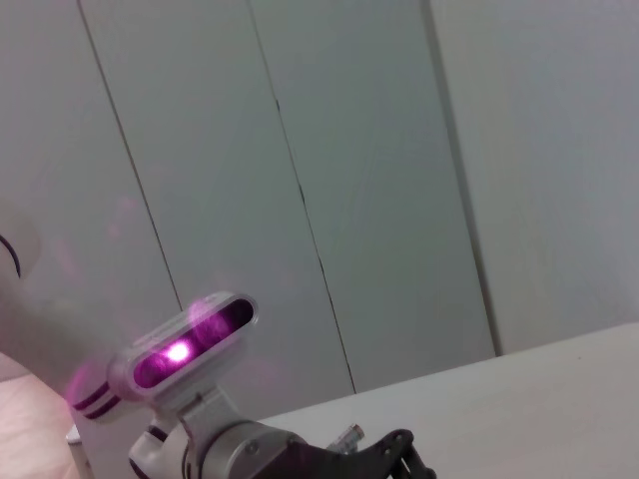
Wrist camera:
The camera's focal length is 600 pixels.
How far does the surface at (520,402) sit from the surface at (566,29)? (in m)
0.433
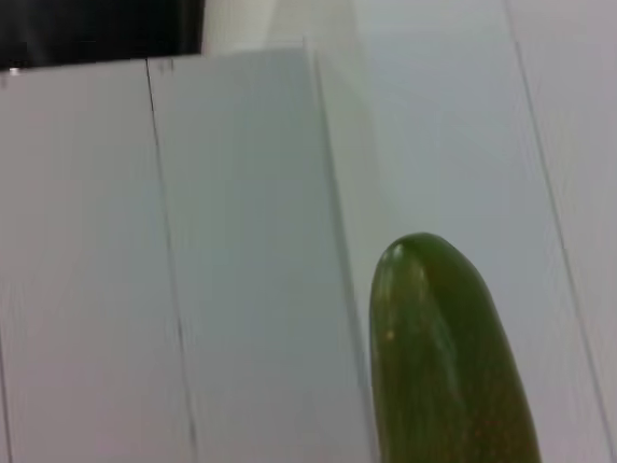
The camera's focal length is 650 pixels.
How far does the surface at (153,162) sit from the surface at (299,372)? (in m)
0.526
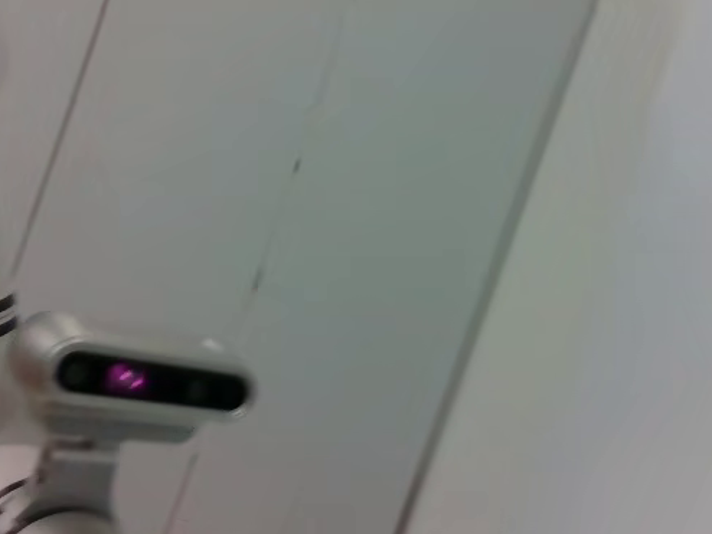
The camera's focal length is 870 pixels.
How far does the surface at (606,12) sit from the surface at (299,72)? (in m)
0.465
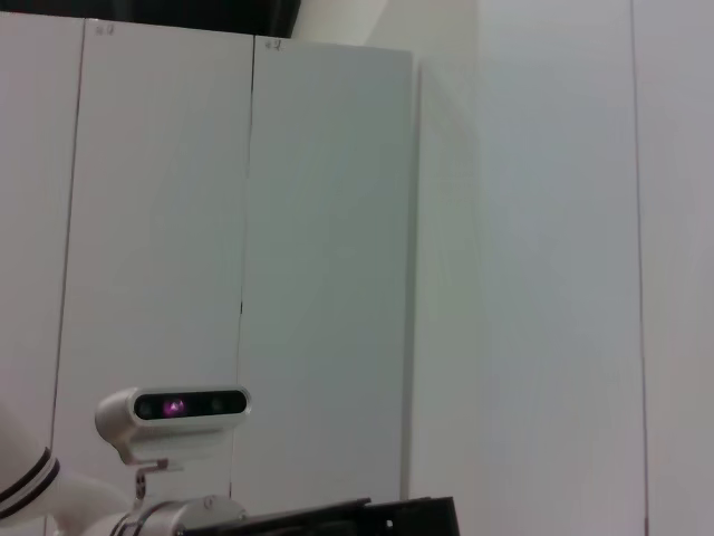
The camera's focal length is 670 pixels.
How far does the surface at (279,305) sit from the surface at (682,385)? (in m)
0.906
